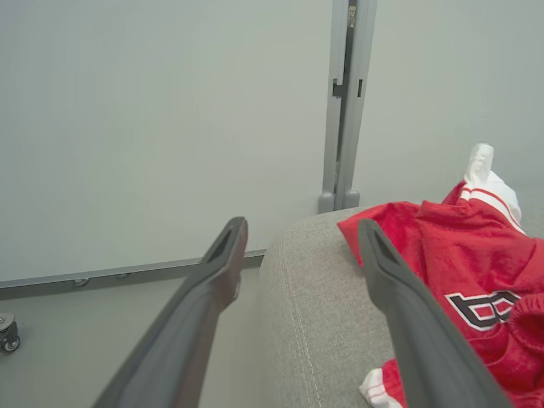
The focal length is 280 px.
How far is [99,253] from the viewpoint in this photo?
69.1cm

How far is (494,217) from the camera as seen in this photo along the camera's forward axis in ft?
0.67

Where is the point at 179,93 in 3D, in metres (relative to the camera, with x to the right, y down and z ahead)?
(-0.175, -0.210, 0.540)

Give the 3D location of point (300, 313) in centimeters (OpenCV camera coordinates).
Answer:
(3.0, 11.3, 28.4)

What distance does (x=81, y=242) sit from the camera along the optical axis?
669 millimetres

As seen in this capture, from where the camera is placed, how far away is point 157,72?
517 millimetres

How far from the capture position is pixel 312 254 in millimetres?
341

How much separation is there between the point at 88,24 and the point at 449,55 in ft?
2.26

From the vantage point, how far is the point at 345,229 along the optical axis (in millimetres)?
294

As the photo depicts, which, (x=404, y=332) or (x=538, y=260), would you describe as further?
(x=538, y=260)

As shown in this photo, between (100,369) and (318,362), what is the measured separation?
0.55m

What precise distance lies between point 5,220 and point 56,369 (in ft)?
1.09

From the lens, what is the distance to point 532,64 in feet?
1.90

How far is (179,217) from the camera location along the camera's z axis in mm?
672

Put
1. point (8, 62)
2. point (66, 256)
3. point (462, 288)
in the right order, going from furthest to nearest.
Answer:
point (66, 256) → point (8, 62) → point (462, 288)

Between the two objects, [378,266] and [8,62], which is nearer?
[378,266]

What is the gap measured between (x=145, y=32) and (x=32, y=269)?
0.61 m

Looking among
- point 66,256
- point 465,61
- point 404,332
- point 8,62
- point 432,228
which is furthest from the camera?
point 66,256

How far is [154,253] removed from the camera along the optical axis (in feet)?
2.34

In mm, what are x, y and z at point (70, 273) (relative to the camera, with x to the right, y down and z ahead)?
(-495, 171, 708)

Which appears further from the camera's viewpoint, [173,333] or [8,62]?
[8,62]

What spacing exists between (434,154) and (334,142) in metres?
0.27

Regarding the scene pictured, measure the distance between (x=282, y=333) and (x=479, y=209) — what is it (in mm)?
217
